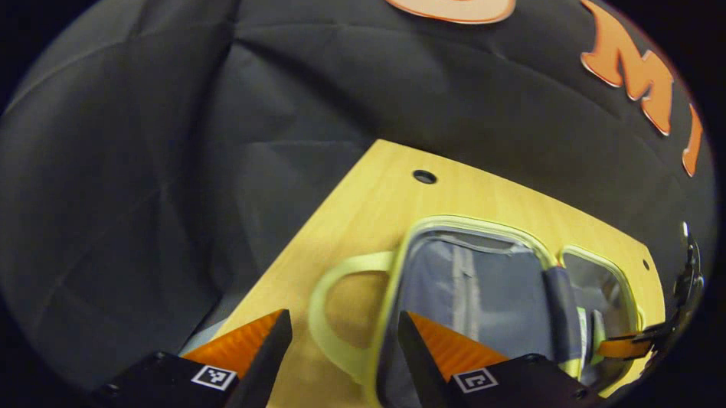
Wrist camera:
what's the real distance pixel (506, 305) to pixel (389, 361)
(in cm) ~16 cm
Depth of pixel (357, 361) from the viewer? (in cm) ~17 cm
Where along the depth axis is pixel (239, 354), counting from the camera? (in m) ~0.08 m
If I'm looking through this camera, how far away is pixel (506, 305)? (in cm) ~22 cm
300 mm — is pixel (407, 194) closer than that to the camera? no
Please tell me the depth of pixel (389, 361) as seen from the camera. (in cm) ~16 cm
